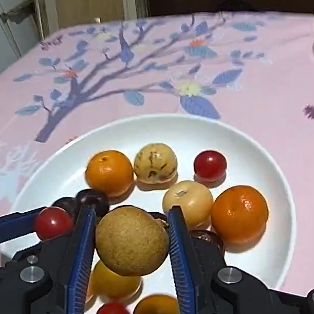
Can the hand, opened 5 centimeters, get around the round brownish fruit located at (132, 240)? Answer in JSON.
Answer: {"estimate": true}
